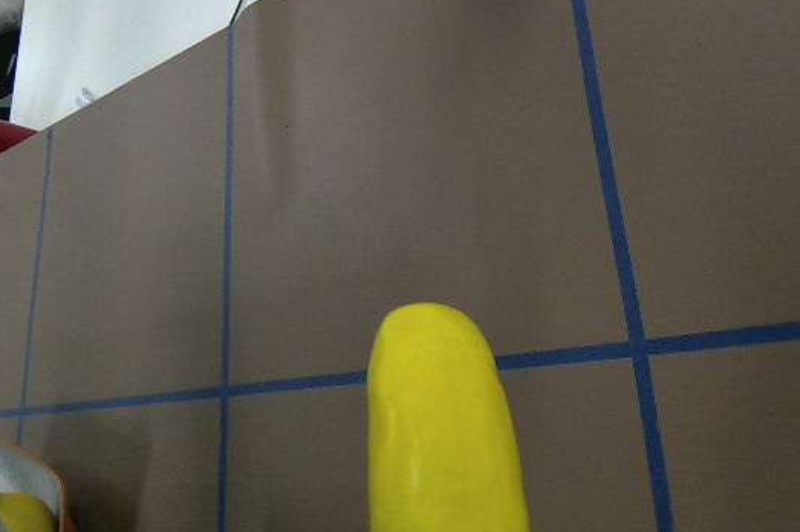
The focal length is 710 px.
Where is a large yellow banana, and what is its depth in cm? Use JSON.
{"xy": [444, 467], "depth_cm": 15.6}
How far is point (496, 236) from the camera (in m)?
0.527
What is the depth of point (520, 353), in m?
0.495
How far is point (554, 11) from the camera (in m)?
0.535
